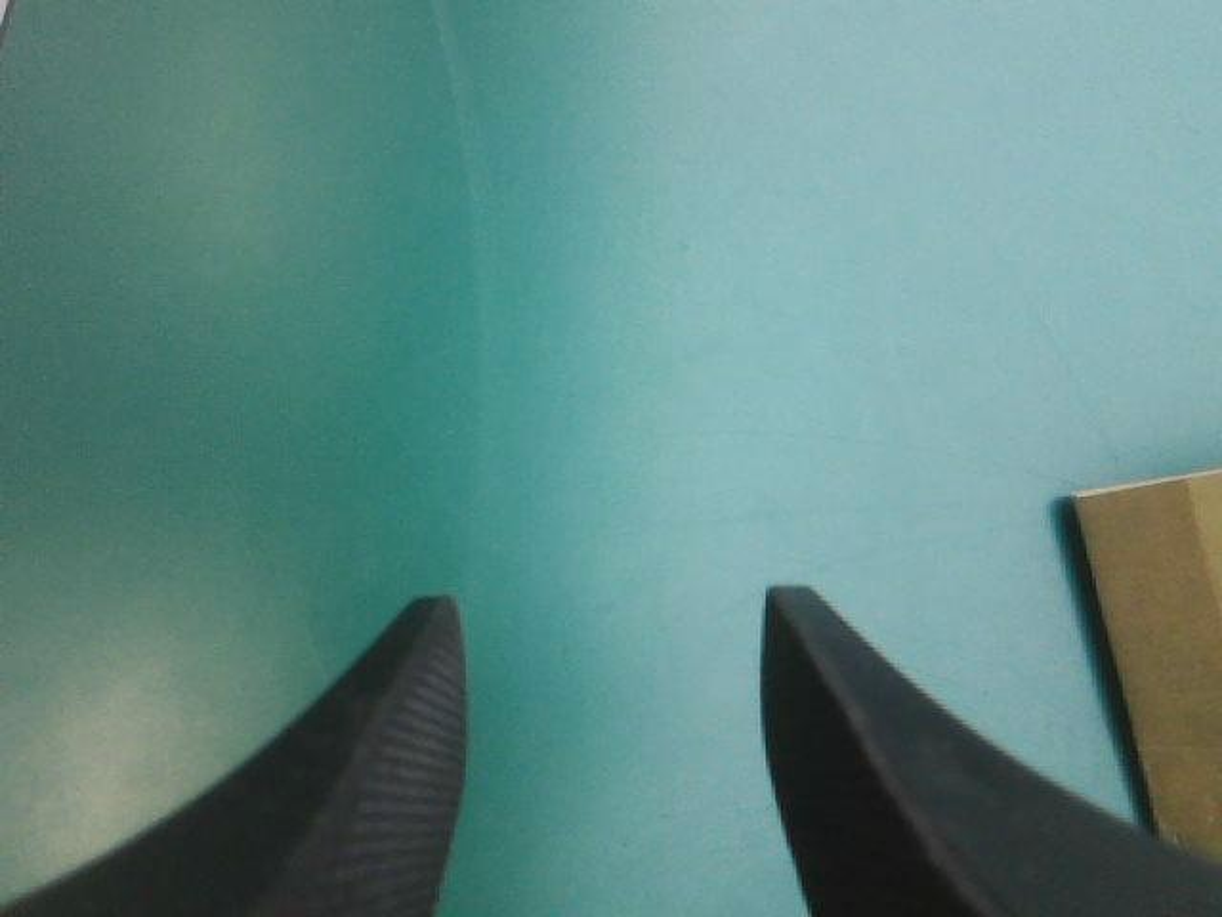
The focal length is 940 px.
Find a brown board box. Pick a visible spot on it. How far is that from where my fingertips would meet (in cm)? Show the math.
Where the fingertips would meet: pixel (616, 659), depth ~ 12.0 cm
Brown board box: pixel (1152, 533), depth ~ 32.0 cm
Forward = object depth - fingertip depth = 32.0 - 12.0 = 20.0 cm
Right of the fingertips ~ 18.3 cm
Down from the fingertips ~ 1.0 cm
Distance = sqrt(forward**2 + right**2 + down**2) = sqrt(20.0**2 + 18.3**2 + 1.0**2) = 27.1 cm
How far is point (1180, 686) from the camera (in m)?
0.315
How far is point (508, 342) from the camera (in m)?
0.347
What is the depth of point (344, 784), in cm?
7.7
